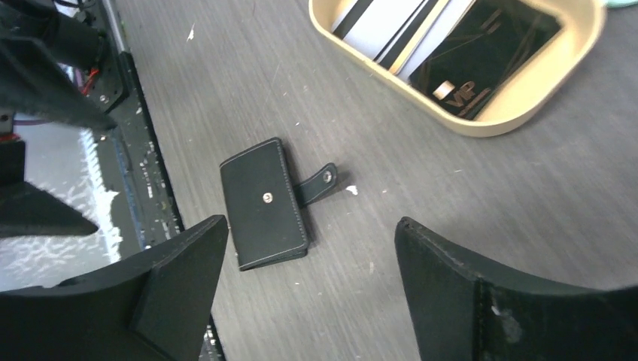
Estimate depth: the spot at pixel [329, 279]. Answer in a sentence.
The distance from the camera to the spot at pixel [329, 279] is 10.7in.
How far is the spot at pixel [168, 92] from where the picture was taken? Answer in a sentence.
The distance from the camera to the spot at pixel [168, 92] is 15.5in.
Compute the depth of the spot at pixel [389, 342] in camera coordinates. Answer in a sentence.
The depth at the spot at pixel [389, 342] is 9.6in.
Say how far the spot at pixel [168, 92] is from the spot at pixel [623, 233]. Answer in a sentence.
A straight line from the spot at pixel [168, 92] to the spot at pixel [623, 233] would be 17.2in long.
